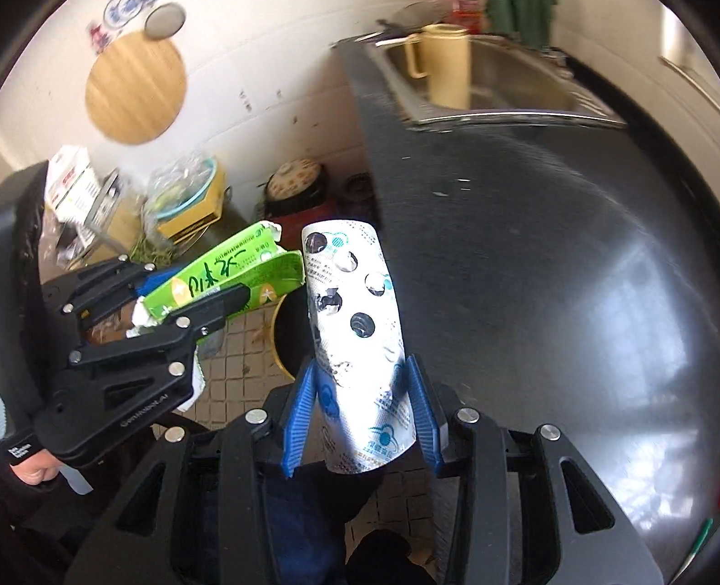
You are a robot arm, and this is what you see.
What's the depth to the surface at (544, 457)? A rough figure will do.
5 centimetres

Please compute the straight-line distance between the surface at (249, 331) and the surface at (178, 477). A rough figure will do.
115 centimetres

Which one is more distant from the lens: the surface at (575, 314) or the surface at (178, 477)?
the surface at (575, 314)

Which is closest to the camera between the surface at (237, 147) and the surface at (526, 221)?
the surface at (526, 221)

Estimate depth: the surface at (249, 331). A rough figure will do.
111 centimetres

Distance of the surface at (445, 497) from camera < 7 centimetres? Yes or no?
no

Estimate the true distance between the surface at (544, 457) and the surface at (237, 147). A rough figure will do.
121 centimetres

